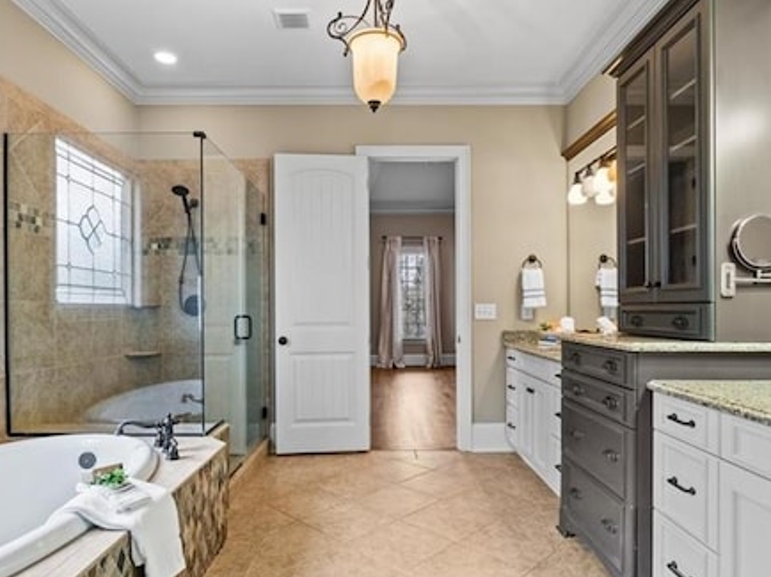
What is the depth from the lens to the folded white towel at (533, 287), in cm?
373.6
